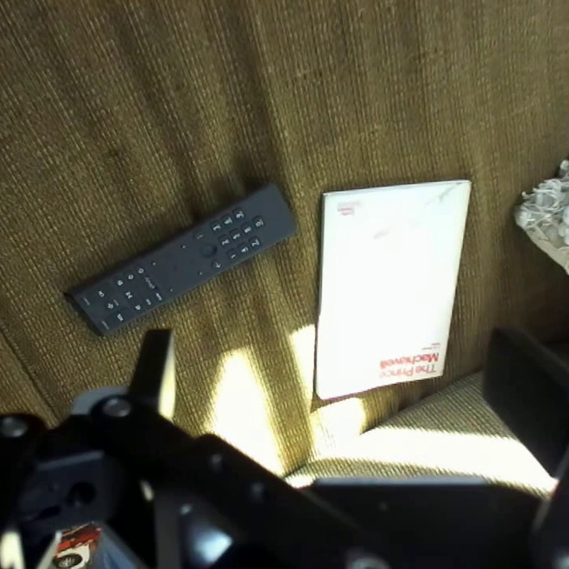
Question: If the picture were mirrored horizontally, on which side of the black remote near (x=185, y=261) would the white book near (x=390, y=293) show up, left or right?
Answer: left

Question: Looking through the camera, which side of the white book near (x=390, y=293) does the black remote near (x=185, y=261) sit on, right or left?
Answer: left

